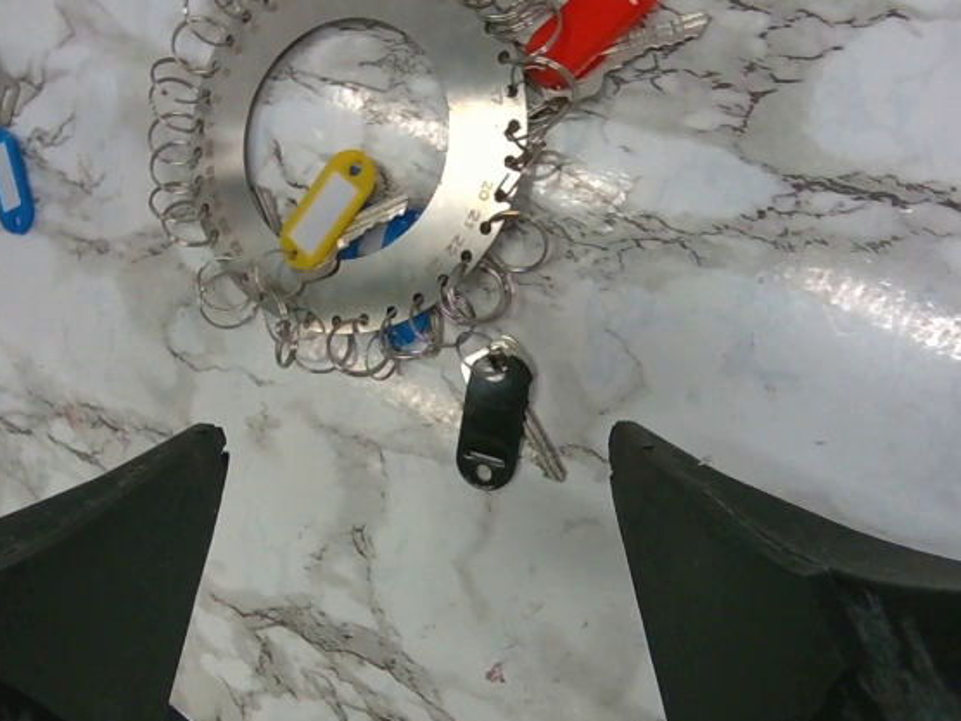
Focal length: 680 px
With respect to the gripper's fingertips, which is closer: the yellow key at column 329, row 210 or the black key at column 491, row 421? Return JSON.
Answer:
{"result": "black key"}
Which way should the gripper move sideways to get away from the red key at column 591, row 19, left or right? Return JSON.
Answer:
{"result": "left"}
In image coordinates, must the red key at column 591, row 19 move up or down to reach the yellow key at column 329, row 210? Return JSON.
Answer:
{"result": "down"}
